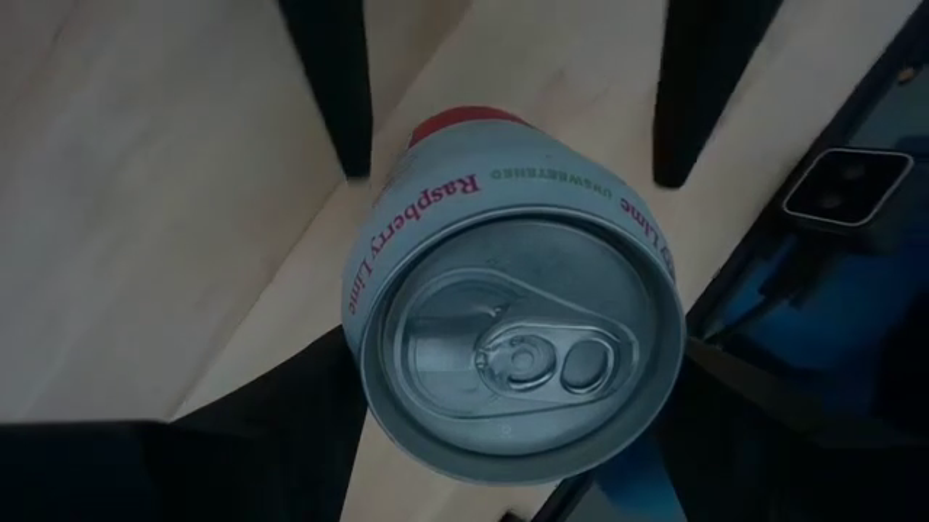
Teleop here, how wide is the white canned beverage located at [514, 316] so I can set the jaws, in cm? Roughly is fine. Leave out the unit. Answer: 6
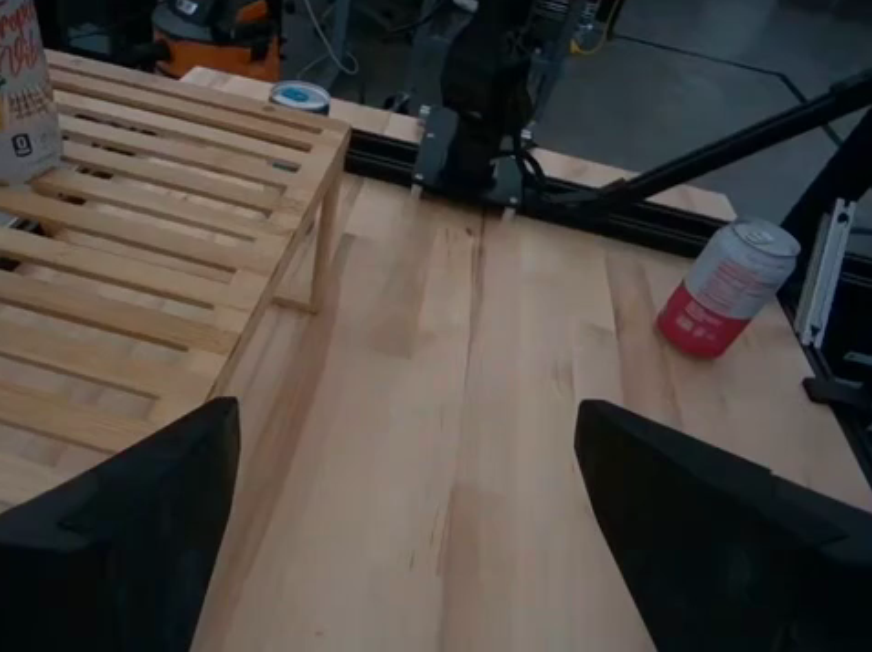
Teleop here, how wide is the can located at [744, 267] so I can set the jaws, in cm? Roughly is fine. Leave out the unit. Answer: 6
